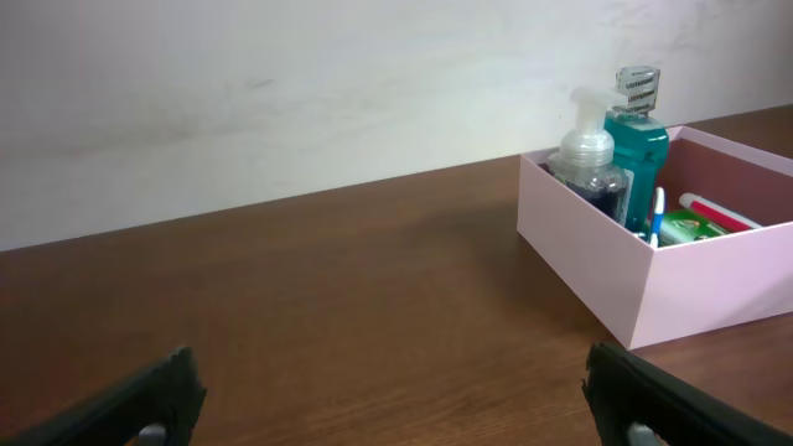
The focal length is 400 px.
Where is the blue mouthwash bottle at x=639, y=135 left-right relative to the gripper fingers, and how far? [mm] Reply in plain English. 202 millimetres to the right or so.
